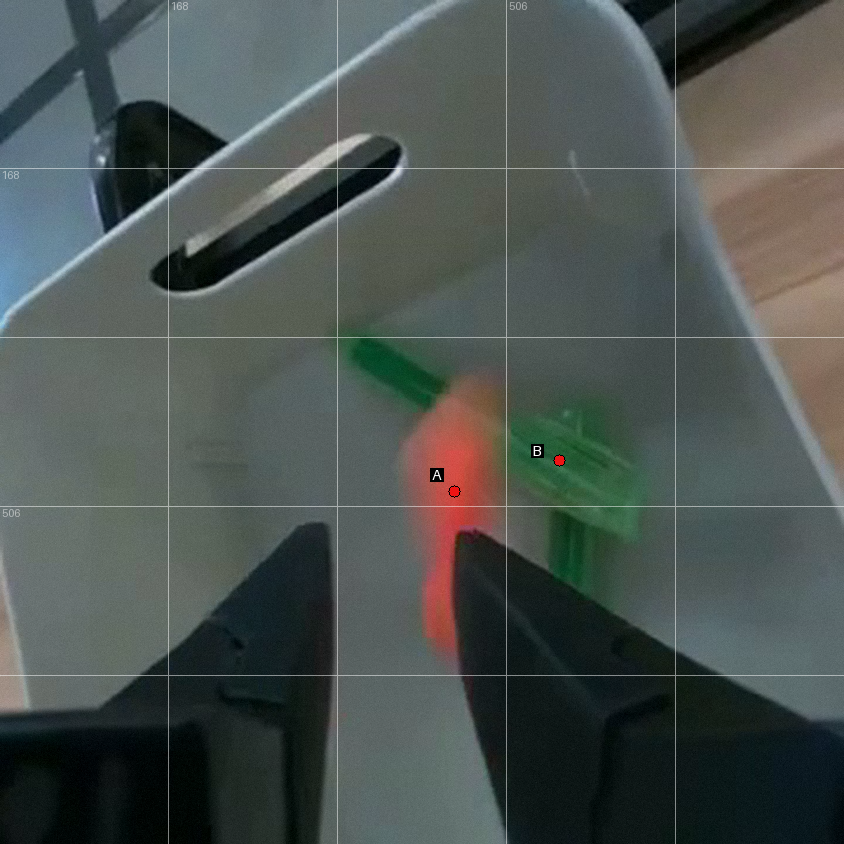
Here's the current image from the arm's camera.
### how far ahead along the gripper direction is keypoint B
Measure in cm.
5.8 cm

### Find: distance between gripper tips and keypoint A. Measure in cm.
7.3 cm

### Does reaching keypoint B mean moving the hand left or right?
right

